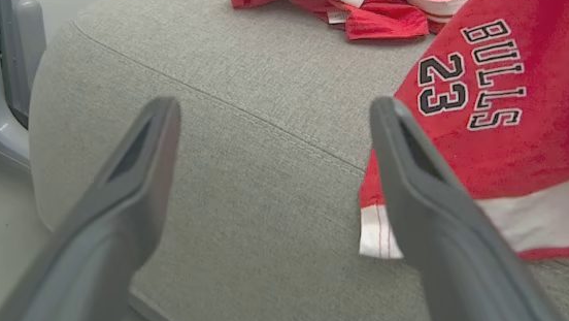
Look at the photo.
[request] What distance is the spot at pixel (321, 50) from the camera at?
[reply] It's 14.9 in away.
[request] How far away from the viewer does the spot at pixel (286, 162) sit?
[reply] Depth: 13.0 in.
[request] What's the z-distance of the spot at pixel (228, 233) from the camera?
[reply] 14.4 in, roughly.
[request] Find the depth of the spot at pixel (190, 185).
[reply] About 14.5 in.
